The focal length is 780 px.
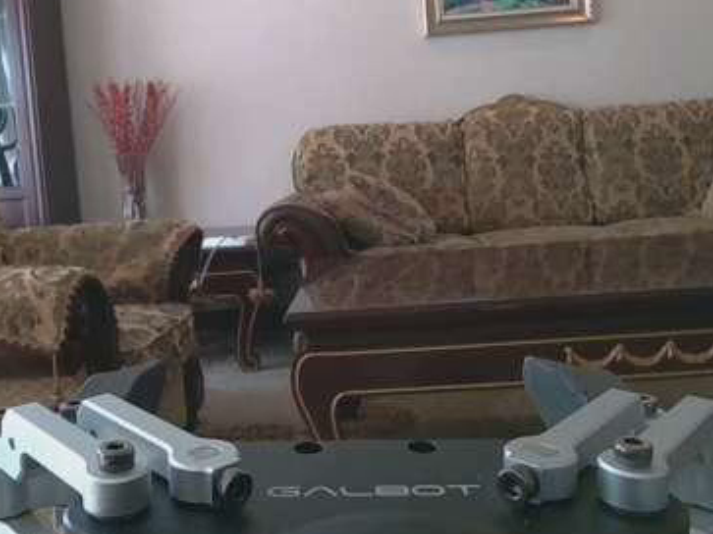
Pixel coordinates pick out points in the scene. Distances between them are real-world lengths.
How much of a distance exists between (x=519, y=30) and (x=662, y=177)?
946mm

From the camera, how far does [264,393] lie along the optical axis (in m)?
2.805

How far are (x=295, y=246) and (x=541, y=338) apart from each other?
4.319 ft

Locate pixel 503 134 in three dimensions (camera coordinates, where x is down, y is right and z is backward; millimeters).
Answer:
(-590, 651, -3442)

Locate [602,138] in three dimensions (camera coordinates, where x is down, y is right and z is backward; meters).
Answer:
(-0.566, 1.072, -3.417)

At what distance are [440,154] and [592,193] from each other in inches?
26.60

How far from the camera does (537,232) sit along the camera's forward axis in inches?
128.29

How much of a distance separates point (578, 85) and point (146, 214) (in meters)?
2.156

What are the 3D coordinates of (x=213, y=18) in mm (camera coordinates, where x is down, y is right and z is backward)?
(-1204, -695, -3631)

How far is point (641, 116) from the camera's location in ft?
11.195

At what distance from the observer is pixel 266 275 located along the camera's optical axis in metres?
2.984

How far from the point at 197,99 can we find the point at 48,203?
0.865 metres

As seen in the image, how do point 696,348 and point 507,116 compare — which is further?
point 507,116

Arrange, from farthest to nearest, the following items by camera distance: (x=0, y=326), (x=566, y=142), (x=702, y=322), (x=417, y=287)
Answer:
(x=566, y=142)
(x=417, y=287)
(x=702, y=322)
(x=0, y=326)

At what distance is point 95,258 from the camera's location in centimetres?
232.5

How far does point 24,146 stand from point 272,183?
115.2 cm

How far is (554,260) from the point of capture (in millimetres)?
2139

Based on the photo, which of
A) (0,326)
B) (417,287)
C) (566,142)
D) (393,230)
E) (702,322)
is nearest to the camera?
(0,326)

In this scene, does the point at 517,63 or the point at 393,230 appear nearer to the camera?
the point at 393,230

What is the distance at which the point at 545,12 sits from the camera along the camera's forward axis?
11.853 feet

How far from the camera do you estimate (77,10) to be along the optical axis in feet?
11.910

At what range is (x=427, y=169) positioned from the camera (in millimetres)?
3424

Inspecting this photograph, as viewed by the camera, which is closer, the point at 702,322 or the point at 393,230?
the point at 702,322
